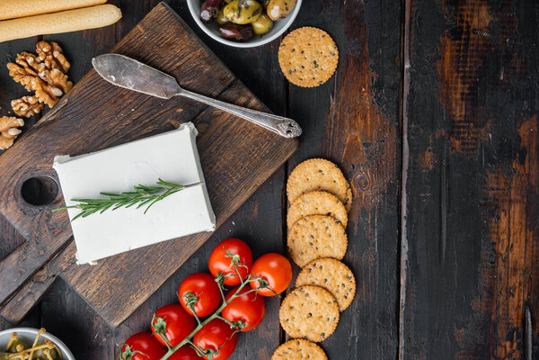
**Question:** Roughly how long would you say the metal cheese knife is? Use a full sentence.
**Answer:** The longest side of the metal cheese knife is approximately 171 mm.

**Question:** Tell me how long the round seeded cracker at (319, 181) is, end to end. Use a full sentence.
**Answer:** The longest measurement of the round seeded cracker at (319, 181) is around 50 mm.

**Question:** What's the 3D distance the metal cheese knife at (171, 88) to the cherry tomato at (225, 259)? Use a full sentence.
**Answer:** The metal cheese knife at (171, 88) and the cherry tomato at (225, 259) are 140 mm apart.

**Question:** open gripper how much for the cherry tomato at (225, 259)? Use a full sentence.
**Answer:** The physical width of the cherry tomato at (225, 259) comes out to 37 mm.

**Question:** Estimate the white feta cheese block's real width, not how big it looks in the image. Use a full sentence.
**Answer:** The breadth of the white feta cheese block is about 77 mm.

